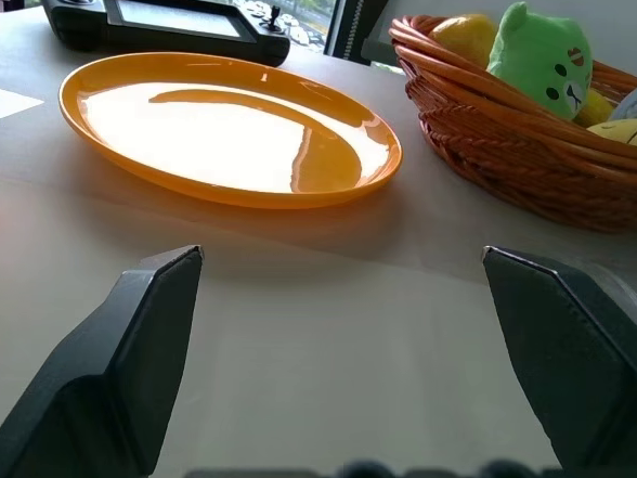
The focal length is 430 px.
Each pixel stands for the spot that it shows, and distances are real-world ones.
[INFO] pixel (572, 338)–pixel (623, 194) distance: 0.234 metres
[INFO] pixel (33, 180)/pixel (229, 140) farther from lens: pixel (229, 140)
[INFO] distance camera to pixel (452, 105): 0.297 metres
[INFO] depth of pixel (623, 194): 0.256 metres
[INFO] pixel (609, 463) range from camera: 0.066 metres
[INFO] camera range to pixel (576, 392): 0.071 metres
